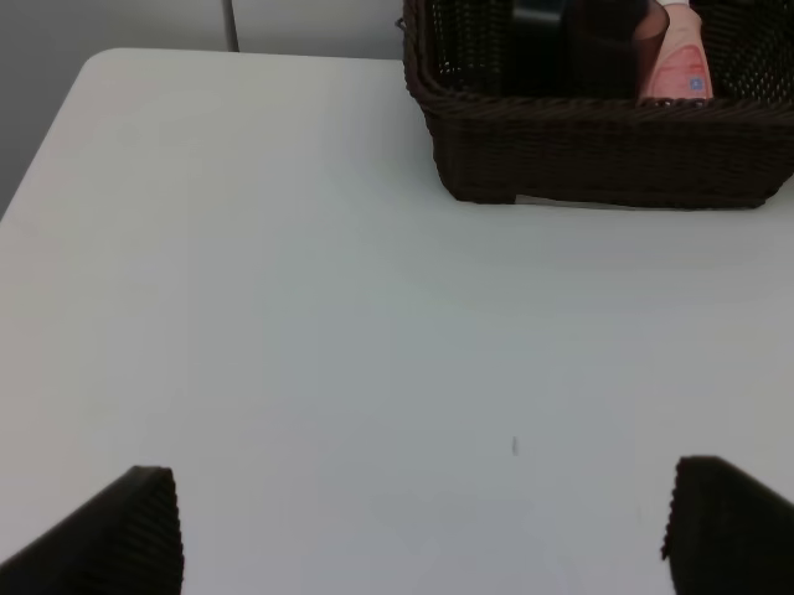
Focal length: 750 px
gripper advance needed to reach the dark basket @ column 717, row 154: 0.382 m
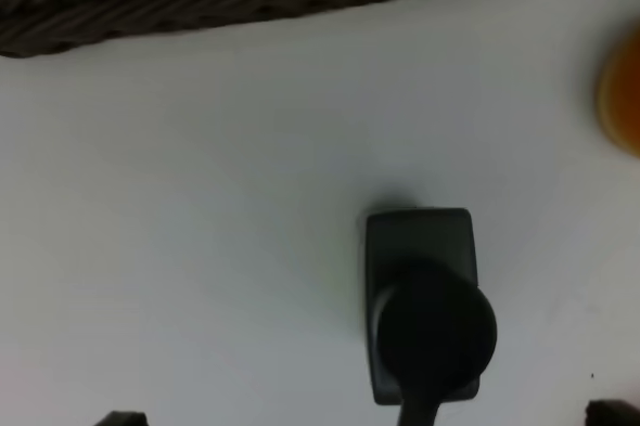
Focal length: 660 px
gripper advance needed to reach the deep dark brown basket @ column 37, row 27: 0.168 m
